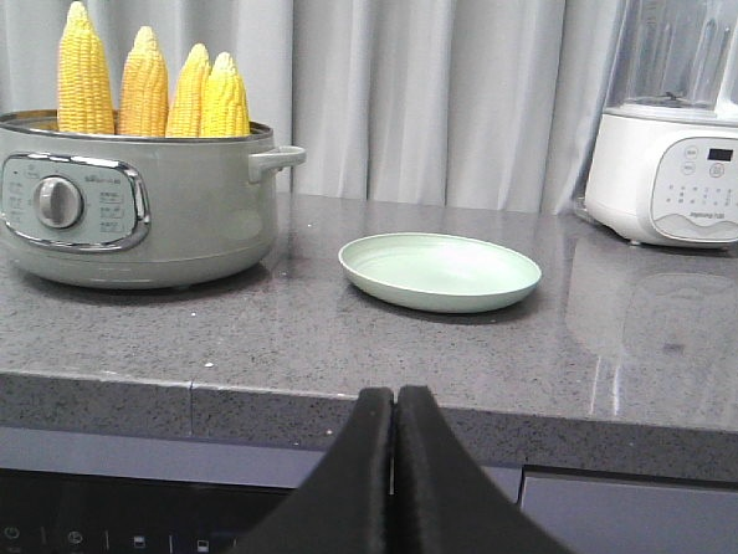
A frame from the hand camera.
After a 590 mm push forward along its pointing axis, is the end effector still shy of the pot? no
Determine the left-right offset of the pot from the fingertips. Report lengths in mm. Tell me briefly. The lateral move that lines the hand up with the pot is 223 mm left.
